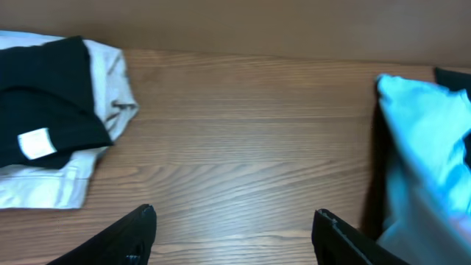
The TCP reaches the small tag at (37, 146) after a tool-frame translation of 23.3 cm to the left, 6.4 cm down and 17.0 cm forward.
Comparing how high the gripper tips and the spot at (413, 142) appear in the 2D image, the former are lower.
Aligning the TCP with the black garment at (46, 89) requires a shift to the left.
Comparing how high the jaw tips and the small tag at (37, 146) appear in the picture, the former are lower.
